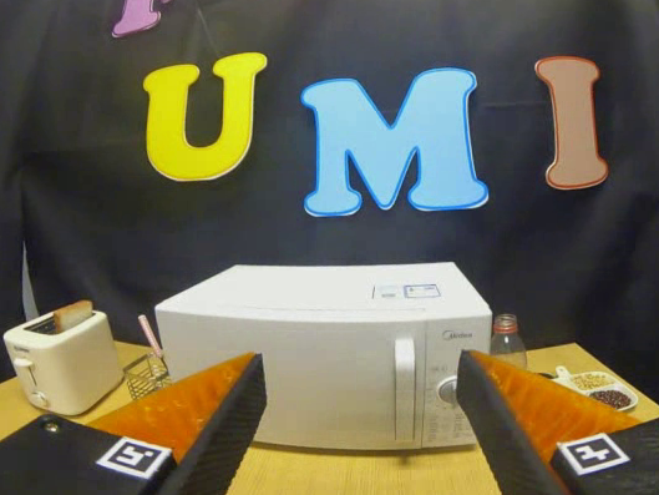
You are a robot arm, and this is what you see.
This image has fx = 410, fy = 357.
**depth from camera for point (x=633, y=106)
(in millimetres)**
601 millimeters

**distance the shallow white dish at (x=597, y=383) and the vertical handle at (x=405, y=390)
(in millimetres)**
356 millimeters

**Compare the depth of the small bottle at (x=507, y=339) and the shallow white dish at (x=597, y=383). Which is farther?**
the shallow white dish

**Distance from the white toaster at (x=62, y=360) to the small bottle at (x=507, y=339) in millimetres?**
634 millimeters

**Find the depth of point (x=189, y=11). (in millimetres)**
811 millimeters

